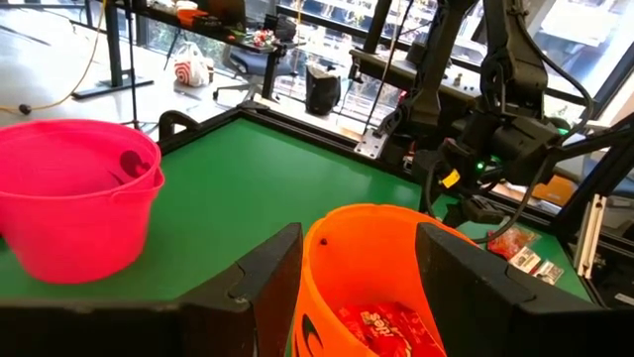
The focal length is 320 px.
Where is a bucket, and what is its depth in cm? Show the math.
Location: (82, 178)
Endpoints: (82, 120), (82, 282)
Size in the image = 282 - 120 = 162 px
True size ~ 16.6 cm
Depth = focal length * true size / size in the image = 320 * 16.6 / 162 = 32.8 cm
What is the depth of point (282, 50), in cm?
206.5
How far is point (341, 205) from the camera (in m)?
0.536
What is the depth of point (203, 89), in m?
3.082
